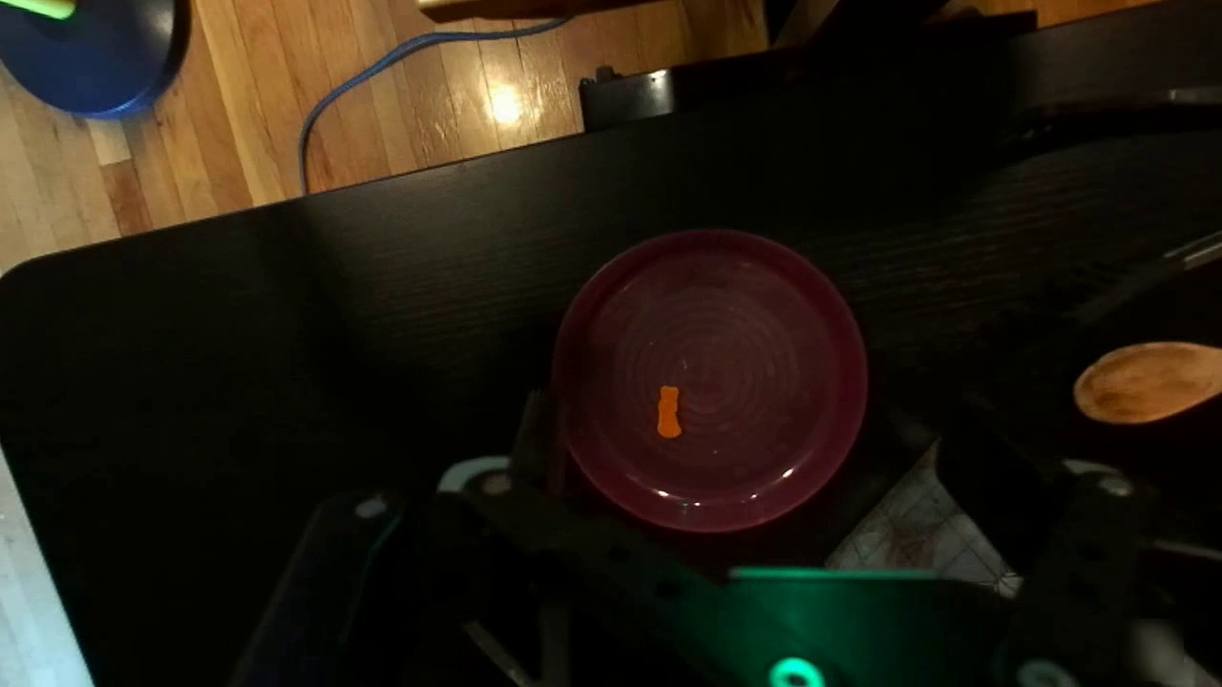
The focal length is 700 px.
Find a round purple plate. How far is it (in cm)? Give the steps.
Location: (803, 314)
Endpoints: (686, 232), (735, 532)
Size in the image = √((735 - 686)² + (532 - 232)²) = 304 px
Real size ≈ 18.2 cm
Distance from the camera = focal length × real size / size in the image = 700 × 18.2 / 304 = 41.9 cm
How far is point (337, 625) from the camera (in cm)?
8.5
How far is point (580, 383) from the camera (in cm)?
43.7
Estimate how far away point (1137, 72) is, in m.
0.38
